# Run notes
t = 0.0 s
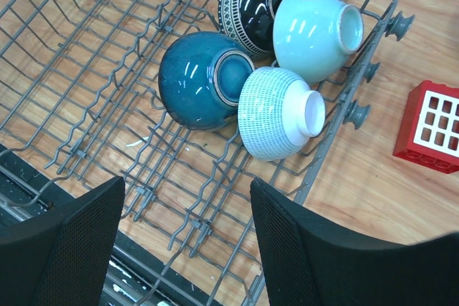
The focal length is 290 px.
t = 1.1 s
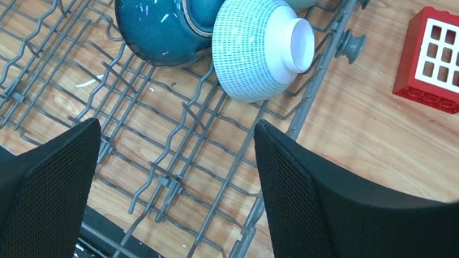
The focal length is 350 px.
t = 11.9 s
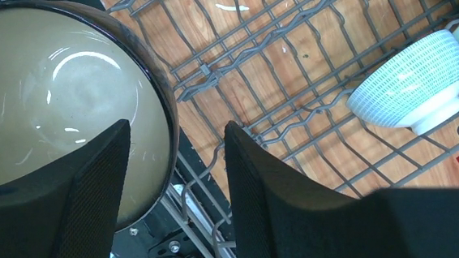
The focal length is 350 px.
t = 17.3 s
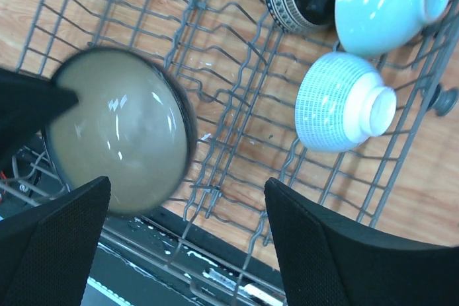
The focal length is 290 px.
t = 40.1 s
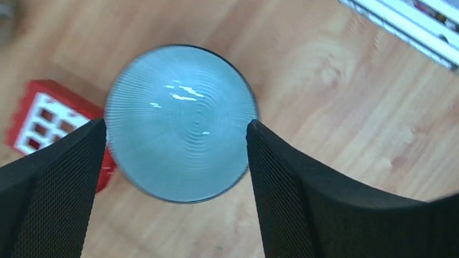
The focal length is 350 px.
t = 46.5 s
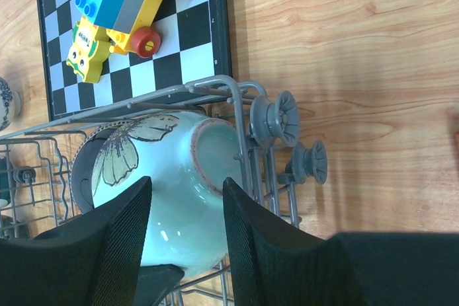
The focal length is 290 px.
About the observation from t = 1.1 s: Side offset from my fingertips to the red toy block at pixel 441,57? 26.5 cm to the right
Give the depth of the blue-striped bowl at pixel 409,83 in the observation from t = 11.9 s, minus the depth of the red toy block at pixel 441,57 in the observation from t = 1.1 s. -7.0 cm
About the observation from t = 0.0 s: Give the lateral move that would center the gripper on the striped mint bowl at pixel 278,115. 8.8 cm to the right
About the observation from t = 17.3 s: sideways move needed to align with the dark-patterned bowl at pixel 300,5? 11.2 cm to the right
